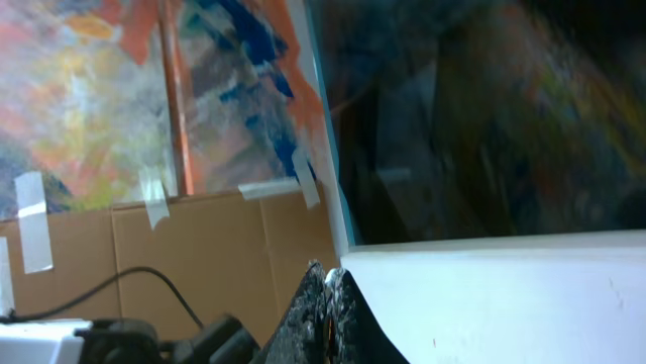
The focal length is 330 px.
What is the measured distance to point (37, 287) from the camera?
722mm

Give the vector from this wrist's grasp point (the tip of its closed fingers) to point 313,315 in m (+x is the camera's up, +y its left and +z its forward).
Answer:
(0.005, 0.001, -0.022)

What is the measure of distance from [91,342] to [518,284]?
0.587 meters

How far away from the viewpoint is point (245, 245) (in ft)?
3.076

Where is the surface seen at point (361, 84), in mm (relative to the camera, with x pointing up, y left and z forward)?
(362, -159, 1241)

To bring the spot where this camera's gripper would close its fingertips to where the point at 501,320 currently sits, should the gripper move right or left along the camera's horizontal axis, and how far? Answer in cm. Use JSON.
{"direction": "right", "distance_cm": 31.9}

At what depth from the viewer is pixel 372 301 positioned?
923 millimetres

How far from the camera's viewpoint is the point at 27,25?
2.710 ft

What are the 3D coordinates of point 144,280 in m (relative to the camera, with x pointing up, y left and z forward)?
(-0.251, 0.437, 0.812)

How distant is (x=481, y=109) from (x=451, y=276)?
425 mm

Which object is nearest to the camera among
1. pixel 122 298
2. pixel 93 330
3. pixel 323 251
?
pixel 93 330

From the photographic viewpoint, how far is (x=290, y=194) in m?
1.028

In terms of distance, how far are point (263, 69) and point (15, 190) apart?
72.6 centimetres

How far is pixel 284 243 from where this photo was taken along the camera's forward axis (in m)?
0.988

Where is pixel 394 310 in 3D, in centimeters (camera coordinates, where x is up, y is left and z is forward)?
(-33.6, -19.1, 84.1)

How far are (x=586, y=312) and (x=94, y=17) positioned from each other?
125.5 centimetres

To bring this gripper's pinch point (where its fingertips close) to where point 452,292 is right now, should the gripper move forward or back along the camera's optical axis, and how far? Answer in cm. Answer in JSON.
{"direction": "forward", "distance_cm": 57.2}

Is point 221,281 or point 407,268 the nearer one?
point 407,268

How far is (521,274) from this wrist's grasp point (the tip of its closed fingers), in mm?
562

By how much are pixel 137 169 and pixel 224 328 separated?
0.666m

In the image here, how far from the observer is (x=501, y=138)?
0.765 meters

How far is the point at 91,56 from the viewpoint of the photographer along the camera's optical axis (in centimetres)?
86.9

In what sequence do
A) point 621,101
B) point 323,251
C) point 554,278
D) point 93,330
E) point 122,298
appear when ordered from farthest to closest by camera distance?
point 323,251 > point 122,298 > point 621,101 > point 554,278 > point 93,330

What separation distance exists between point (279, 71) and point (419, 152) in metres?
0.534

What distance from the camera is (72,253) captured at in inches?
29.94

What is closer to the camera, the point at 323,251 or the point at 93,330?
the point at 93,330

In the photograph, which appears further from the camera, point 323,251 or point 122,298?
point 323,251
